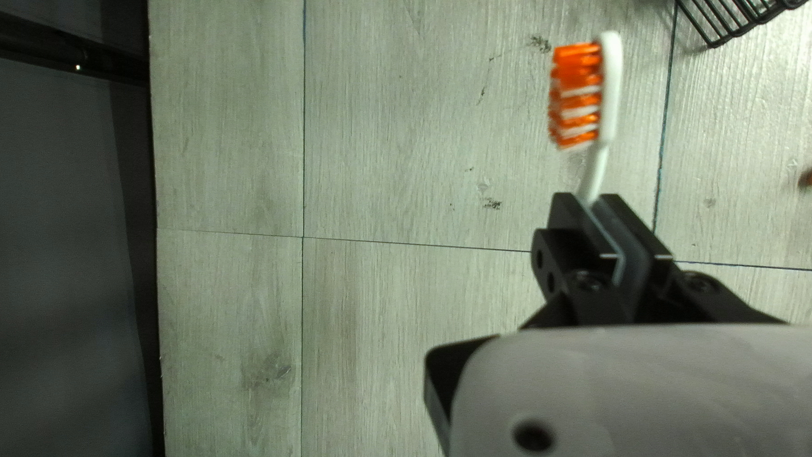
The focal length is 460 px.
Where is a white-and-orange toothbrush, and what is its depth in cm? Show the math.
Position in the image: (588, 72)
Opposite edges: (549, 115), (616, 120)
Size in the image = sqrt((616 - 549)^2 + (120 - 115)^2) = 67 px
True size: about 1.7 cm
Depth = focal length * true size / size in the image = 460 * 1.7 / 67 = 11.7 cm
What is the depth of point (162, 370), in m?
0.483
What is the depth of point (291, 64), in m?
0.418
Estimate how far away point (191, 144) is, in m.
0.445
